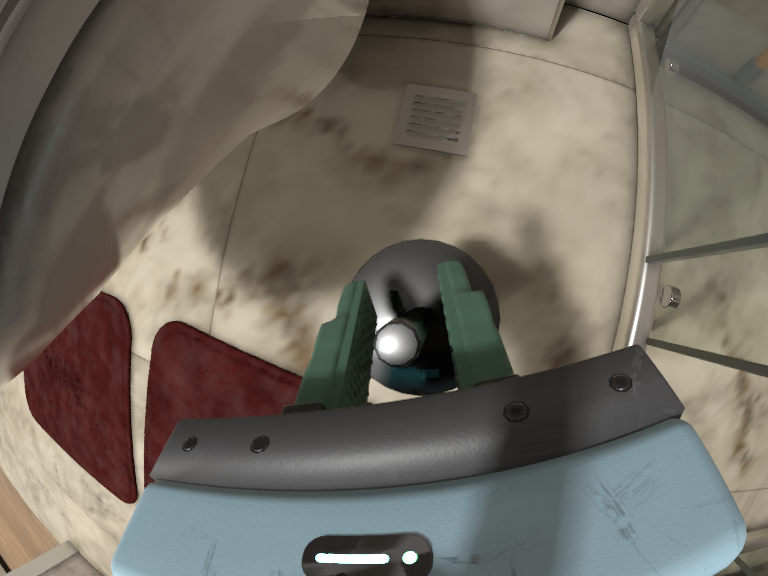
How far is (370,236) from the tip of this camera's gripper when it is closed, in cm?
30.3

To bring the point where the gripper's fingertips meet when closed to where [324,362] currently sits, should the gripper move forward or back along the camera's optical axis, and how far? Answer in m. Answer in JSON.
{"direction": "back", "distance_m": 0.048}

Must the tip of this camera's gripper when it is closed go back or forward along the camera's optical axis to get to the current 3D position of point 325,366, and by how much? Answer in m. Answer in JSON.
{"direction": "back", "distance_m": 0.050}

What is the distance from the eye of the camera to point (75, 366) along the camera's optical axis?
55.5cm

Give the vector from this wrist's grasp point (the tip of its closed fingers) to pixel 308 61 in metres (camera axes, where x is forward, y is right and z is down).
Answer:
(0.088, -0.072, -0.188)

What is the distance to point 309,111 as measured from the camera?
18.32 inches

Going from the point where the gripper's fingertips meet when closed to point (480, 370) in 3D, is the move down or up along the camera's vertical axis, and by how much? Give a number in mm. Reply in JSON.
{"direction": "down", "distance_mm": 19}

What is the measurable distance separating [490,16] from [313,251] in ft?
1.45

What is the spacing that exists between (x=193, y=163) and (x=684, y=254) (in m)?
0.42

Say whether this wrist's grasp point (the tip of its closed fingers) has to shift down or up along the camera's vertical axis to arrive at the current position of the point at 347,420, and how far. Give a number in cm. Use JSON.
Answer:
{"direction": "down", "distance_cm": 2.5}

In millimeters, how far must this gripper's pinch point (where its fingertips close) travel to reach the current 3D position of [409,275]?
38

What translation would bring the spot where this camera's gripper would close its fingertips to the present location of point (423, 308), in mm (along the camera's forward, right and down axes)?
(25, 11, 9)

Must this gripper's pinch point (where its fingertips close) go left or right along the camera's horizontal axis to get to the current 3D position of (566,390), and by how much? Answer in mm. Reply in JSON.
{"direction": "right", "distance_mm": 23}

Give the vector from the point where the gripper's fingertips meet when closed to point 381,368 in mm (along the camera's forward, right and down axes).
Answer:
(39, -11, 44)

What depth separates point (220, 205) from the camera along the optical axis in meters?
0.49

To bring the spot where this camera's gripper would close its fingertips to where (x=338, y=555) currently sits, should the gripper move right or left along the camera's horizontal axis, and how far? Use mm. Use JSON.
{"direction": "left", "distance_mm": 16}

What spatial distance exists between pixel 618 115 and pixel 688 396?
430 millimetres

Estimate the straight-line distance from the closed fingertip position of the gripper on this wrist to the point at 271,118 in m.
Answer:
0.24

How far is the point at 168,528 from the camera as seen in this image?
0.05 m

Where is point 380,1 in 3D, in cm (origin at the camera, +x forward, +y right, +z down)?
(41.0, -0.5, -44.3)
